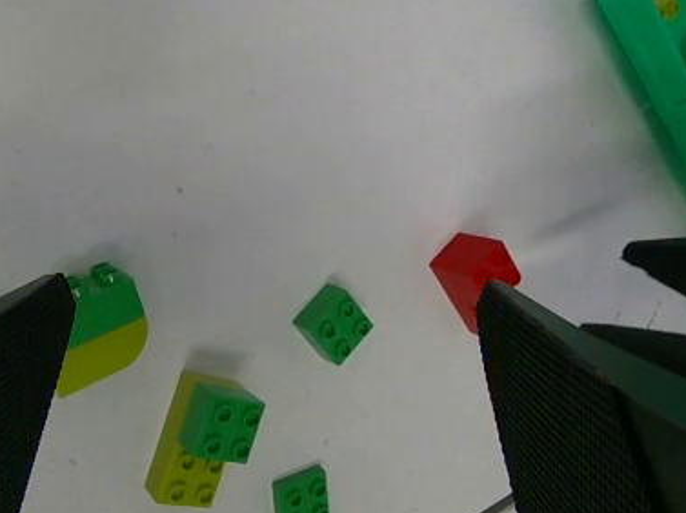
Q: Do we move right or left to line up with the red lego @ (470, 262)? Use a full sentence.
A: To center on the red lego @ (470, 262), the arm must translate right.
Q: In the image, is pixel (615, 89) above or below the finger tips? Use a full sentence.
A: Pixel (615, 89) appears above the finger tips in the image.
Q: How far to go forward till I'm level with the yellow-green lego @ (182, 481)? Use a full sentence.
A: Counting only the direction the gripper points, the yellow-green lego @ (182, 481) is ahead of the jaw tips by 3.7cm.
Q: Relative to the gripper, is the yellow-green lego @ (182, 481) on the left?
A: Yes
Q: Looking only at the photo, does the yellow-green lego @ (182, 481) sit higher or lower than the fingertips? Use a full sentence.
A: The yellow-green lego @ (182, 481) is lower in the photo.
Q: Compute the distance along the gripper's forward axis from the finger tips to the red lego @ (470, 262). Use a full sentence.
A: To be level with the red lego @ (470, 262), the gripper must still advance 16.6cm.
